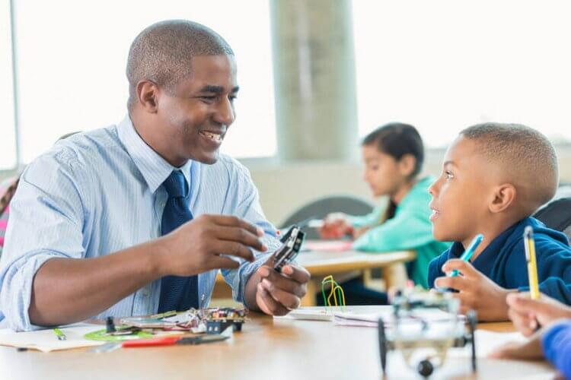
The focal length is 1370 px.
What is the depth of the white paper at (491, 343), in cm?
166.2
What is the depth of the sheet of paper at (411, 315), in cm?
183.2
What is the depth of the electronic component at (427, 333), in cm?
149.0
